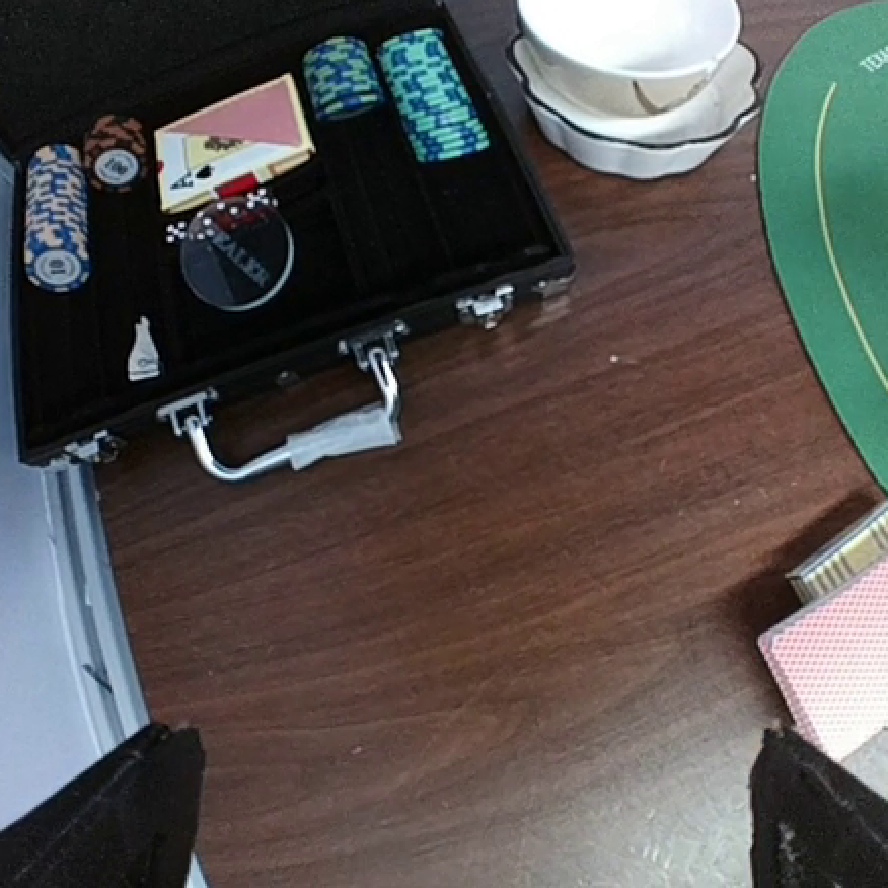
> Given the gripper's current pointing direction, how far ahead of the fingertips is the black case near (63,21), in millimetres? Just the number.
305
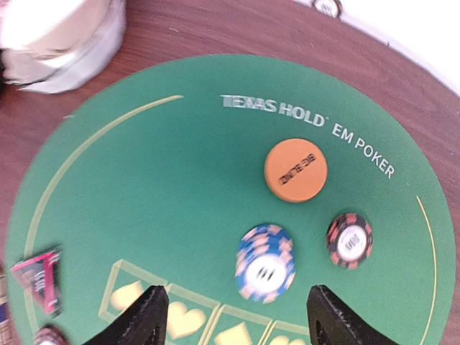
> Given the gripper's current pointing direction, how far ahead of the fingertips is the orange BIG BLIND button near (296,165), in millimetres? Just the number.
110
